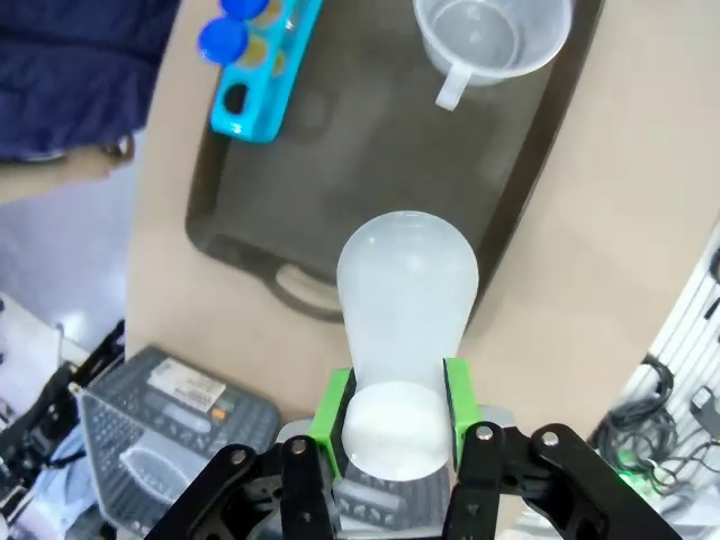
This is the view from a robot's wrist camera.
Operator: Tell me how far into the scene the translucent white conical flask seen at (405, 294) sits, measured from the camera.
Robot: approx. 17.5 cm
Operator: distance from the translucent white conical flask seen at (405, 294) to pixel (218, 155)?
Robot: approx. 26.9 cm
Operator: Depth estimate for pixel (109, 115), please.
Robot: approx. 42.4 cm
